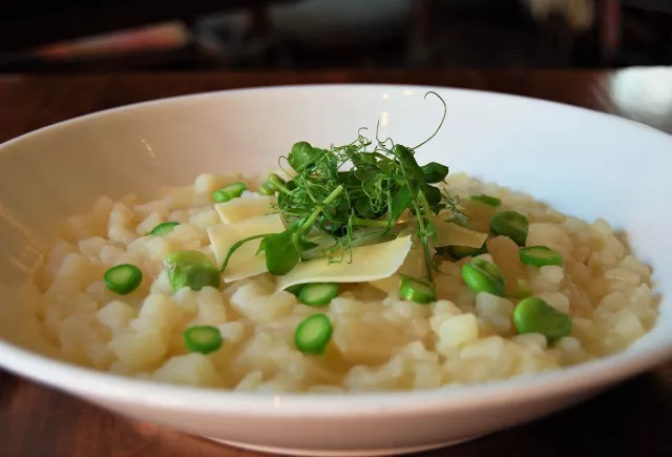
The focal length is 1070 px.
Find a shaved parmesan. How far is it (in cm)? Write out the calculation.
Position in the image: (353, 268)
Edges: (276, 283), (407, 252)
Size in the image = √((407 - 276)² + (283 - 252)²) = 135 px
Real size ≈ 4.0 cm
Depth = focal length · real size / size in the image = 1070 · 4.0 / 135 = 31.7 cm
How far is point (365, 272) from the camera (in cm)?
31.2
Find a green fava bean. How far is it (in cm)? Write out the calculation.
Position in the image: (541, 319)
Edges: (515, 310), (570, 330)
Size in the image = √((570 - 515)² + (330 - 310)²) = 59 px
Real size ≈ 1.7 cm
Depth = focal length · real size / size in the image = 1070 · 1.7 / 59 = 30.8 cm
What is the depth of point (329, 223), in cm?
33.8
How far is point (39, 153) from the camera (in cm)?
38.3
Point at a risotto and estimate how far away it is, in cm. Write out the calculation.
Position in the image: (331, 309)
Edges: (41, 288), (654, 296)
Size in the image = √((654 - 41)² + (296 - 288)²) = 613 px
Real size ≈ 18.0 cm
Depth = focal length · real size / size in the image = 1070 · 18.0 / 613 = 31.4 cm
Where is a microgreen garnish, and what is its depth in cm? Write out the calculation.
Position in the image: (354, 200)
Edges: (228, 252), (446, 172)
Size in the image = √((446 - 228)² + (252 - 172)²) = 232 px
Real size ≈ 7.3 cm
Depth = focal length · real size / size in the image = 1070 · 7.3 / 232 = 33.7 cm
